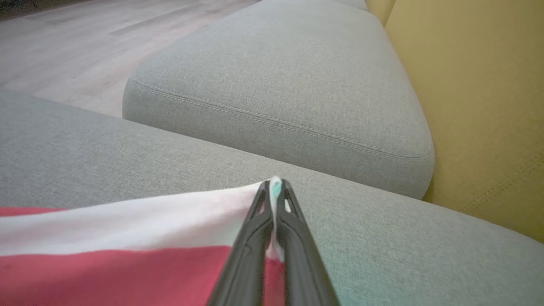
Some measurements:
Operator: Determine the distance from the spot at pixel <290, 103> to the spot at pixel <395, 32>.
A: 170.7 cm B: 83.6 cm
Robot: B
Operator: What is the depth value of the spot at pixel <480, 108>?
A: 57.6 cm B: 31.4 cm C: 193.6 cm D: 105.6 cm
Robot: B
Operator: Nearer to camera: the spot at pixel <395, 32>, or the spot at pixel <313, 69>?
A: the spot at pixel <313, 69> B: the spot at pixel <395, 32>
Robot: A
